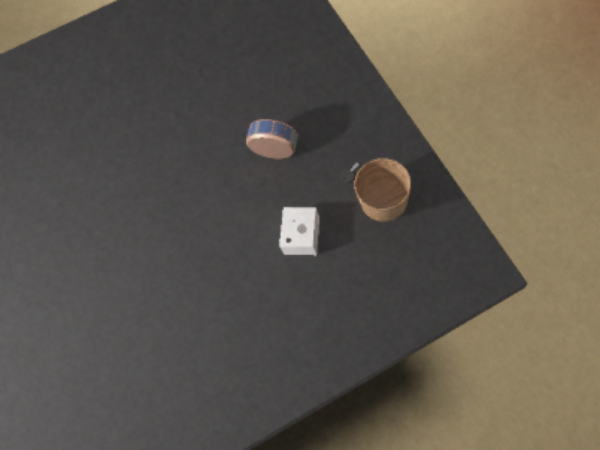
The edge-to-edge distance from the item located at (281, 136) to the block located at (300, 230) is 105 mm.
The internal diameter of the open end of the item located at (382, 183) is 86 mm.
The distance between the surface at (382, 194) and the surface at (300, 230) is 153 mm.
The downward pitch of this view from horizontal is 67°.
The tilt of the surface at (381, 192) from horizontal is 0°.
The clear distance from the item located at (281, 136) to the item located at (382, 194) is 126 mm.
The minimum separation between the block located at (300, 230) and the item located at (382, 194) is 70 mm.
